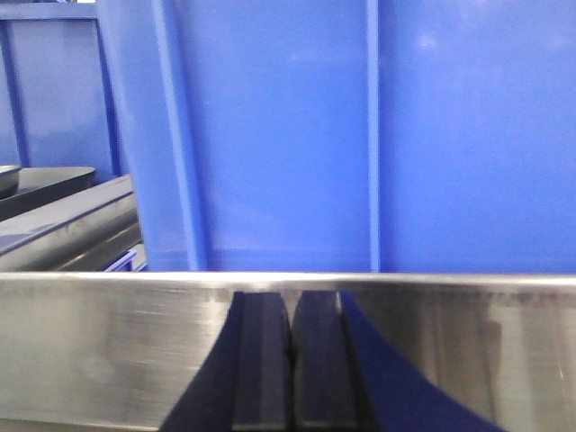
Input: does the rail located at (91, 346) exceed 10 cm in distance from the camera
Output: yep
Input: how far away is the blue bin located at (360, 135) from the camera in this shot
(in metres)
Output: about 0.170 m
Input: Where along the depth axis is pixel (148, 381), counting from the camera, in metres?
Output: about 0.185 m
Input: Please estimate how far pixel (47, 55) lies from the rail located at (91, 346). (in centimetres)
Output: about 35.8 cm
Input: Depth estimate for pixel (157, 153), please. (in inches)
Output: about 7.3 in
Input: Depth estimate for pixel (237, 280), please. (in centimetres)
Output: about 17.8 cm
